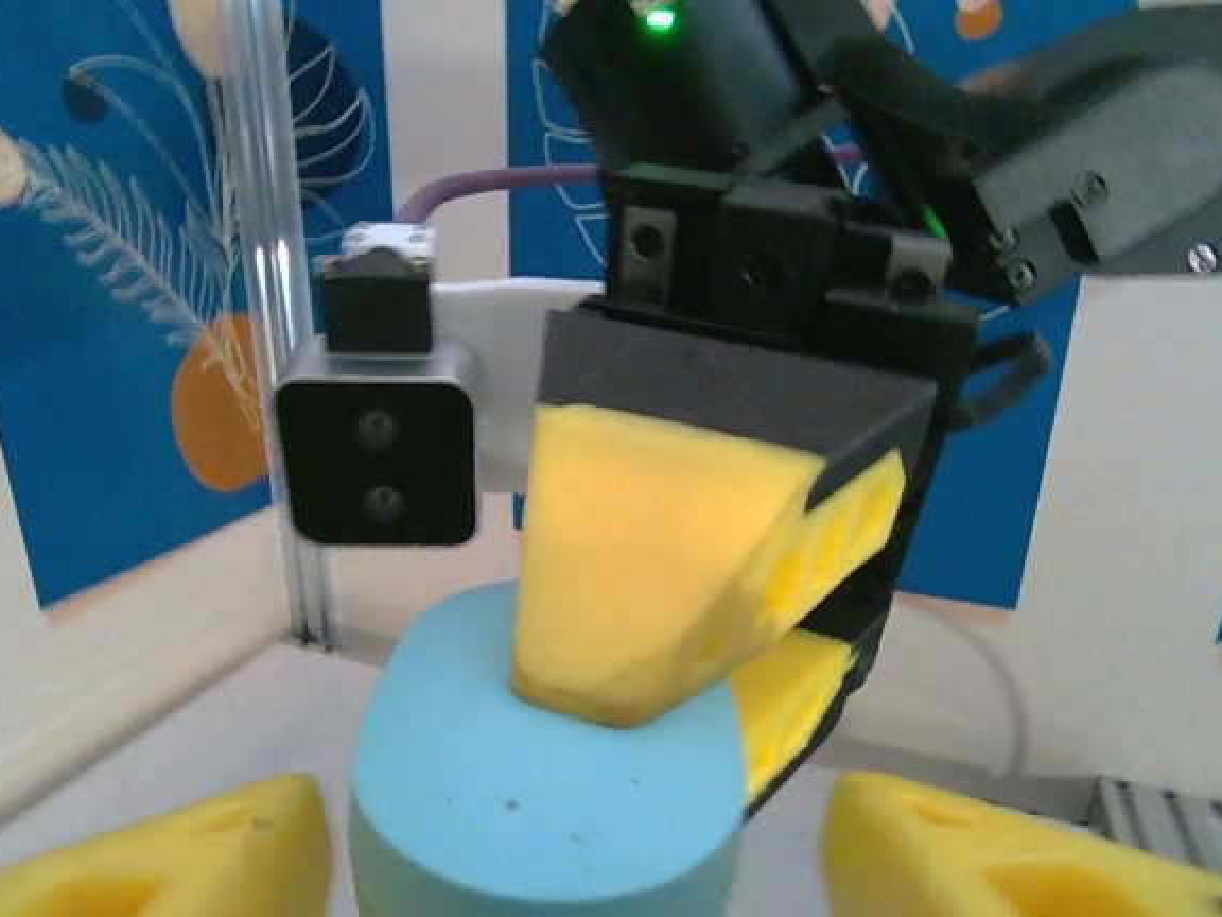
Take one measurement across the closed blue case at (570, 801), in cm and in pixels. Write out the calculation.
Actual span ≈ 3.5 cm
Opposite edges: (353, 801), (743, 801)
Apparent span = 743 - 353 = 390 px
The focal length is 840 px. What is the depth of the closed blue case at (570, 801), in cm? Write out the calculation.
Distance = focal length * actual span / apparent span = 840 * 3.5 / 390 = 7.5 cm
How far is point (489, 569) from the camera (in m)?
0.799
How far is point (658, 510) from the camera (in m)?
0.086
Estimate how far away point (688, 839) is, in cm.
7.2
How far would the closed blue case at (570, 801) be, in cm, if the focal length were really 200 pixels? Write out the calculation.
Distance = focal length * actual span / apparent span = 200 * 3.5 / 390 = 1.8 cm
